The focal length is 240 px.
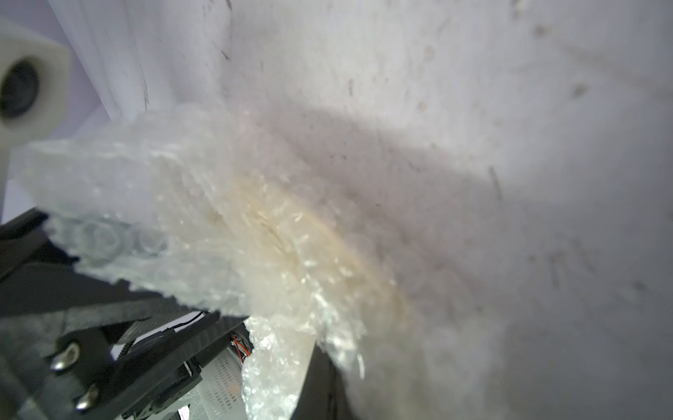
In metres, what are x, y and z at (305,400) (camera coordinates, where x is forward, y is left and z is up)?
(0.062, 0.007, -0.047)

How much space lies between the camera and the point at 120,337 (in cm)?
10.0

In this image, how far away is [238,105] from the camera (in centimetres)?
9.1

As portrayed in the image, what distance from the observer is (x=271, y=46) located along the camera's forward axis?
0.231ft

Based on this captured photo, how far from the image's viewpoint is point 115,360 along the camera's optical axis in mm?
108

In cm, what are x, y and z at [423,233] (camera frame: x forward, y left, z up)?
(6.2, -2.4, -0.7)

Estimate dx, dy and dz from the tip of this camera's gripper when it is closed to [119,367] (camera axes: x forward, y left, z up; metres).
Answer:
(0.010, 0.096, -0.017)

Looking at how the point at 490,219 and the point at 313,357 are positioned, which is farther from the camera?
the point at 313,357

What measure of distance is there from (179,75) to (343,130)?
0.350 feet

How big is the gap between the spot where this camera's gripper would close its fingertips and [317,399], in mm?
34

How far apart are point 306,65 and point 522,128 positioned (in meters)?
0.052

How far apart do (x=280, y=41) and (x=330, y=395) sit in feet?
0.306

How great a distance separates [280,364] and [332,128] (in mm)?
94

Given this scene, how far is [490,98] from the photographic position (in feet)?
0.136

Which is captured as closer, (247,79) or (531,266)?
(531,266)

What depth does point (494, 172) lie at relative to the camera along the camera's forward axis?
4.5 cm

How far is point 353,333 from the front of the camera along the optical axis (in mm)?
71

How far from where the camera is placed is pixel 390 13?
46 millimetres

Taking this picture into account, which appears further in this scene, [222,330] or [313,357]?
[222,330]

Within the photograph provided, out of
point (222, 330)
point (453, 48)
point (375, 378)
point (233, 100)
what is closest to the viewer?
point (453, 48)

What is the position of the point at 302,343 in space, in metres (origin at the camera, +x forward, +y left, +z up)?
(0.095, 0.012, -0.051)

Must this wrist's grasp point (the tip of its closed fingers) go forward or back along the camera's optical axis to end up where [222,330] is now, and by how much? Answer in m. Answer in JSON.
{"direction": "forward", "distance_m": 0.031}

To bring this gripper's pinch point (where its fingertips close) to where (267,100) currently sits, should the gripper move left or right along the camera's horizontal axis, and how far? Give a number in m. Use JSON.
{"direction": "left", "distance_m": 0.022}

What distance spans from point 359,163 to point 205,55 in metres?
0.080

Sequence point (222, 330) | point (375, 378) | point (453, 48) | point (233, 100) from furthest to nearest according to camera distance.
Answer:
point (222, 330) > point (233, 100) > point (375, 378) > point (453, 48)

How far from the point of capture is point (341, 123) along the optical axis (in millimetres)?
64
